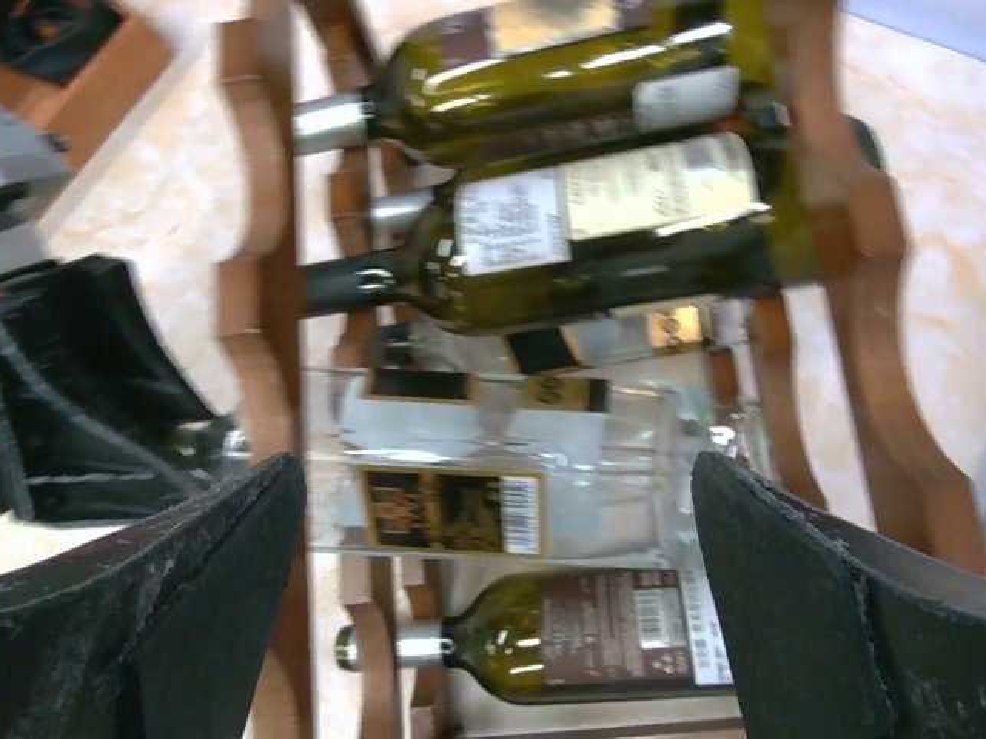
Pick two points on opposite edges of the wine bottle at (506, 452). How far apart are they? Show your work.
Real span ≈ 7.1 cm
Edges: (502, 554), (510, 376)
Span in pixels = √((510 - 502)² + (554 - 376)²) = 178 px
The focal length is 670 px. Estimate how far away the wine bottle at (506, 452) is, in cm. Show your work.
Depth = focal length · real span / span in pixels = 670 · 7.1 / 178 = 26.7 cm
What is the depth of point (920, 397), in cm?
44.2
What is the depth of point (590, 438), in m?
0.261
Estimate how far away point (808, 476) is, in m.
0.290
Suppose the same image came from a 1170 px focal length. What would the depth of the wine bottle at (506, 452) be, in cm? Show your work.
Depth = focal length · real span / span in pixels = 1170 · 7.1 / 178 = 46.7 cm
